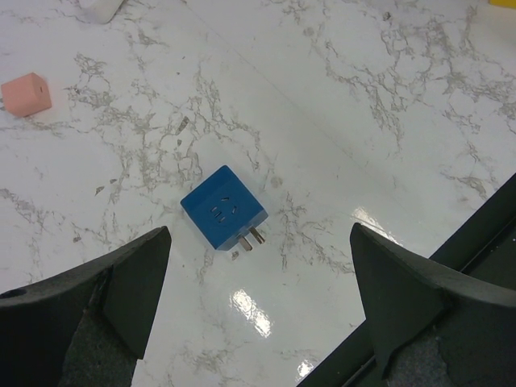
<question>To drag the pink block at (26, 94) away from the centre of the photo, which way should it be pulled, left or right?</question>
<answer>left</answer>
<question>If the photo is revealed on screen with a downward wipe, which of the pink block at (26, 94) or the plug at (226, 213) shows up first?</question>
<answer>the pink block</answer>
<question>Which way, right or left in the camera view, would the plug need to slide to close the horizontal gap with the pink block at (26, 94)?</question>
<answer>left</answer>
